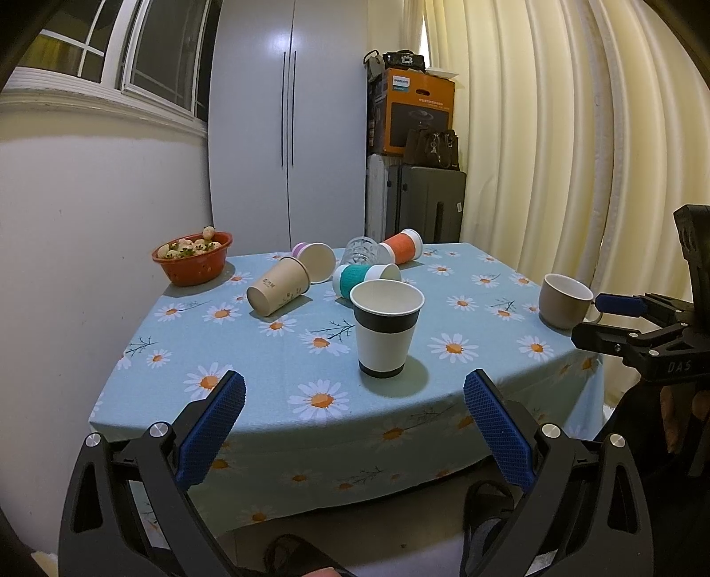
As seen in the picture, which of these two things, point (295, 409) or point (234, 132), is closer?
point (295, 409)

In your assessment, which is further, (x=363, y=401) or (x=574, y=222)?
(x=574, y=222)

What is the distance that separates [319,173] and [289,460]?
5.358 feet

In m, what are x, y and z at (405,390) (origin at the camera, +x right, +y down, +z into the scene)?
(0.052, 0.098, 0.276)

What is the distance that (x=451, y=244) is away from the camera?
2.448 ft

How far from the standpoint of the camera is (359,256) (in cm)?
47.3

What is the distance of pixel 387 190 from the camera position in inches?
58.54

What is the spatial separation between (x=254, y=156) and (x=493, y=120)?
135.3 centimetres

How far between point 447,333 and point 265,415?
0.851 feet

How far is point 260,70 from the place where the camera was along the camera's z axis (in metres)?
1.16

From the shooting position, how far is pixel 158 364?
28.2cm

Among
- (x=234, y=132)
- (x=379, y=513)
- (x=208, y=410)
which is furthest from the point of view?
(x=234, y=132)

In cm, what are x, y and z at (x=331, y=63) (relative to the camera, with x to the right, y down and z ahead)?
(-15.3, -145.1, 123.7)

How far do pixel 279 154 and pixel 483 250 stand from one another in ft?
4.25

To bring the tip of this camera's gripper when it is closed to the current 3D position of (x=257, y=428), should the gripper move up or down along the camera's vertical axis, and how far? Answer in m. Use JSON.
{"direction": "down", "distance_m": 0.088}

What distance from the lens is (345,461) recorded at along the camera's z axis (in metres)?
0.28

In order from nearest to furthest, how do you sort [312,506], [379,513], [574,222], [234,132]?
[312,506] < [379,513] < [574,222] < [234,132]

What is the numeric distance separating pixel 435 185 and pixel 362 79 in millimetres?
892

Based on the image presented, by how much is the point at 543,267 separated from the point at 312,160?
1397mm

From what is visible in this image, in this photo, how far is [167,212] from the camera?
3.073ft

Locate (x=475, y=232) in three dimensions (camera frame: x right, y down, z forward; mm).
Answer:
(629, -341, 1329)

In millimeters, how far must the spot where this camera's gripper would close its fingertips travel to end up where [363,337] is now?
144

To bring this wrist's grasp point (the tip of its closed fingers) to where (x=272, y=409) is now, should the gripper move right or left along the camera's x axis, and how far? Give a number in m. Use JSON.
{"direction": "left", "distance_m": 0.083}

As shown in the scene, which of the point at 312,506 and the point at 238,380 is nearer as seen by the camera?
the point at 238,380

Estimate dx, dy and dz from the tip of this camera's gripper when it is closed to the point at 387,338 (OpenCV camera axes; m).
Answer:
(0.030, 0.005, 0.131)

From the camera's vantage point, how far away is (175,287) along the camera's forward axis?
0.48 meters

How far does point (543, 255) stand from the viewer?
36.89 inches
